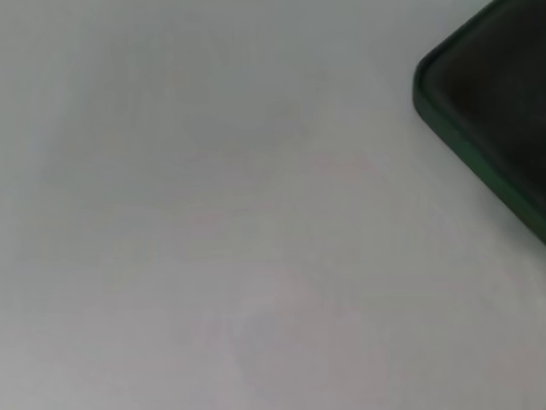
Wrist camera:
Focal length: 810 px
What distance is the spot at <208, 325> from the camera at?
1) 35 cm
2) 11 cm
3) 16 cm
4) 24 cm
4

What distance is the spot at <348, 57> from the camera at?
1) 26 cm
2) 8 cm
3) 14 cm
1

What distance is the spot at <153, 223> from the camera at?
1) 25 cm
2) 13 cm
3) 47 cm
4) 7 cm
1

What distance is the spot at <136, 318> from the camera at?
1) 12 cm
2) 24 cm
2

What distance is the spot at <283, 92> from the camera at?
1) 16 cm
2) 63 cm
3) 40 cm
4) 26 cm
4

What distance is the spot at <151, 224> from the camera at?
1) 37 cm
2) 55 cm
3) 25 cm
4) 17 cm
3

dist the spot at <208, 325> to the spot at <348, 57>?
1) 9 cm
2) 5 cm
1

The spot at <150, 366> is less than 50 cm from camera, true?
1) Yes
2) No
1

